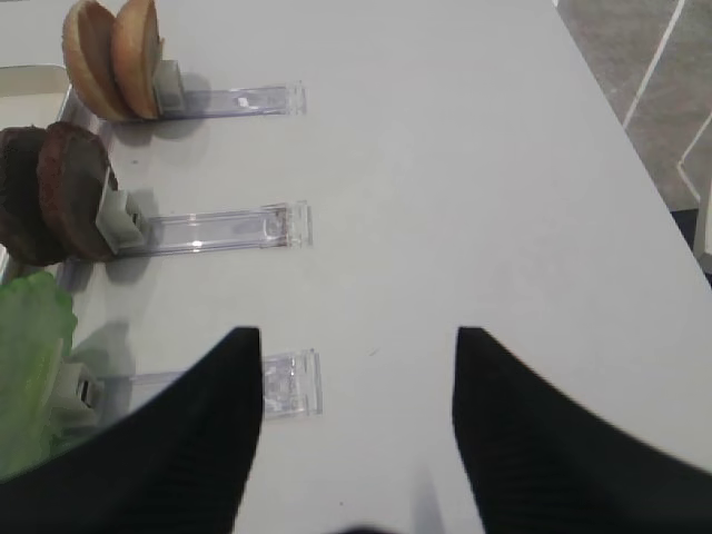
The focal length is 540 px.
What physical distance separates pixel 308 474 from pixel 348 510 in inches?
1.12

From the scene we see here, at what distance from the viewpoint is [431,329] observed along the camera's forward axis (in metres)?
0.355

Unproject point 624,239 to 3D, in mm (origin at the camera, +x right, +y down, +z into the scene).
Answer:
(198, -8, 407)

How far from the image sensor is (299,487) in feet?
0.983

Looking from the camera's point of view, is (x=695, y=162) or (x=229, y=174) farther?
(x=695, y=162)

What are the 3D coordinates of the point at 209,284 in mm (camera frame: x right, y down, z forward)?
(-103, 23, 373)

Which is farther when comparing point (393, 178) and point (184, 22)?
point (184, 22)

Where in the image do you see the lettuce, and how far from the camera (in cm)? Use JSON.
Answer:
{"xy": [29, 357], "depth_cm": 26.4}

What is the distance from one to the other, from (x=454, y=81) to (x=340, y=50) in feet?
0.380

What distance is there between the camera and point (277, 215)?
41.0 centimetres

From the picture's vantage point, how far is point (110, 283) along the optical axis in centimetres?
36.9

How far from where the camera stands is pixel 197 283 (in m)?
0.374

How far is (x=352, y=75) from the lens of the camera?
1.682ft

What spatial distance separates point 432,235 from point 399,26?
268 millimetres

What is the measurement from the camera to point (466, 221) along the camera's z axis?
411 millimetres

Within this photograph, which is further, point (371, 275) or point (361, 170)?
point (361, 170)

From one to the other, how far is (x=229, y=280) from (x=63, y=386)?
0.400 feet

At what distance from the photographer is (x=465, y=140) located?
46.4cm
